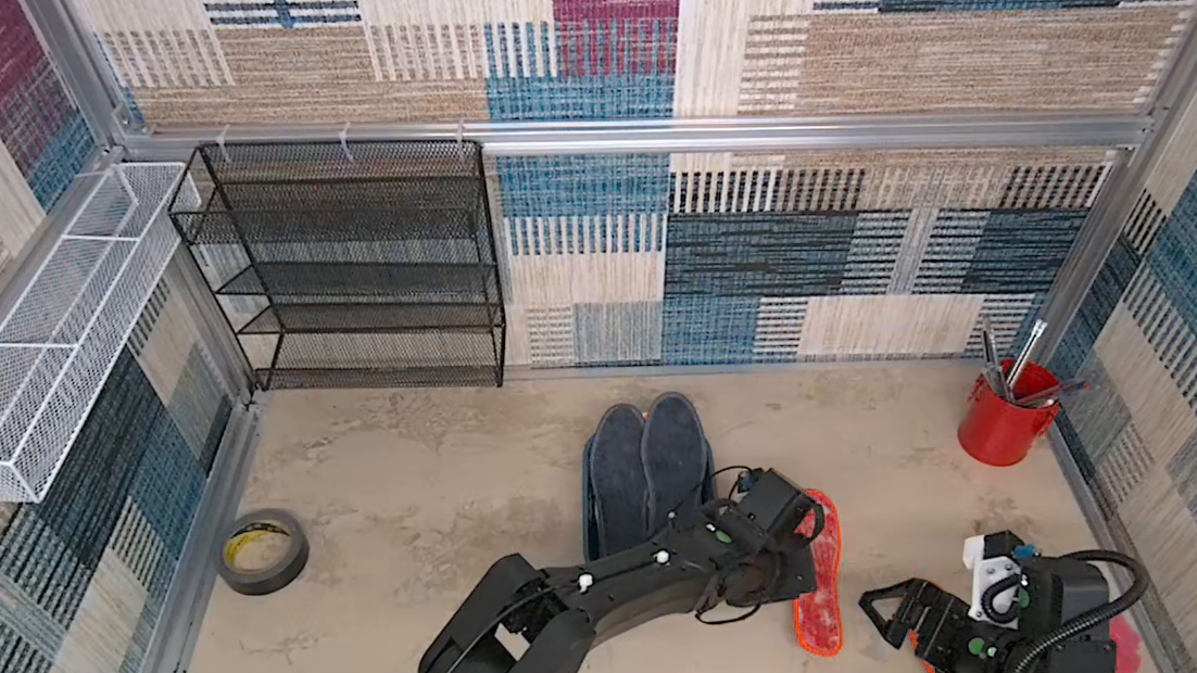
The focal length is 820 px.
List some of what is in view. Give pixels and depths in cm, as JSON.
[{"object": "red pen cup", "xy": [1011, 406], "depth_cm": 104.4}, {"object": "white wire mesh basket", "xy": [15, 417], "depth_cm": 73.0}, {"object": "black wire shelf rack", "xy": [330, 257], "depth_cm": 110.5}, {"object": "roll of tape", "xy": [262, 550], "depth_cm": 104.2}]
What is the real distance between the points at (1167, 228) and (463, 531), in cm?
92.5
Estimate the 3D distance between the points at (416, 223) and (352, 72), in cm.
21.2
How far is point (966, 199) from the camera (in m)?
1.06
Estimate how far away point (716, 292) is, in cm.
117.2
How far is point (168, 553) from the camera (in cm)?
107.0
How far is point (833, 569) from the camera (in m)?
1.01
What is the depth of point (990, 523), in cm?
106.0
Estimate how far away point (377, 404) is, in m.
1.20
